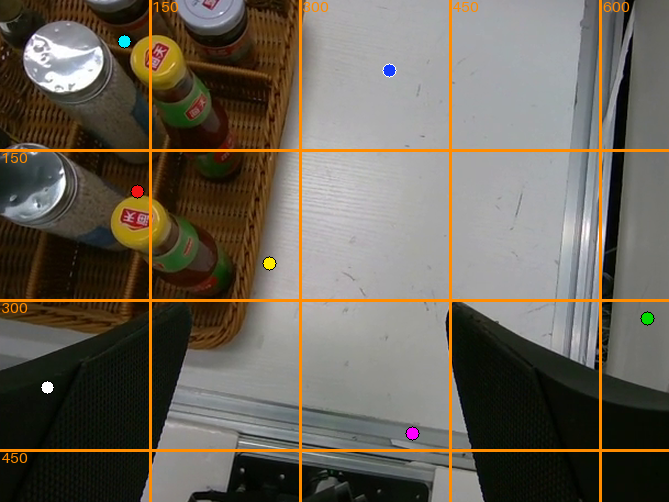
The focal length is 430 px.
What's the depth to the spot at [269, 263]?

Close to 45.9cm.

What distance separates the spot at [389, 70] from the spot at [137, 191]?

About 31.1cm.

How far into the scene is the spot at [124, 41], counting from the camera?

Roughly 44.1cm.

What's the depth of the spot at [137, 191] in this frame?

45.7cm.

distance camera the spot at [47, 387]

Depth: 7.6cm.

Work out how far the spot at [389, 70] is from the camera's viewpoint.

Roughly 49.9cm.

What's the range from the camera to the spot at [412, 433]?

Looks like 44.3cm.

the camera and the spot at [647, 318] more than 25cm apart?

Yep

